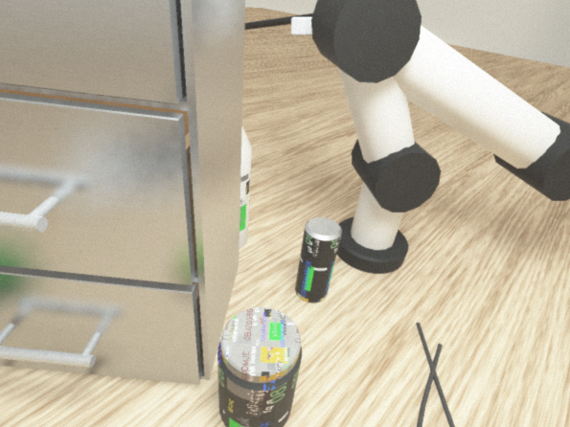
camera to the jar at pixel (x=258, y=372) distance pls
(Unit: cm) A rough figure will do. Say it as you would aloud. Thirty-one centimetres.
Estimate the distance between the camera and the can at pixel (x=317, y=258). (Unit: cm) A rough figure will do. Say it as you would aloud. Forty-nine centimetres.
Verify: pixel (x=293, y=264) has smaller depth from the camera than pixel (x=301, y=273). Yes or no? No.
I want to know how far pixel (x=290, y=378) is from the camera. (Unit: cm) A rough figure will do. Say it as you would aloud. Thirty-three centimetres.
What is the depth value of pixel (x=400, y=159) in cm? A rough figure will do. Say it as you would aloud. Forty-nine centimetres.
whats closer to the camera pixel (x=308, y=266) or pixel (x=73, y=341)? Pixel (x=73, y=341).
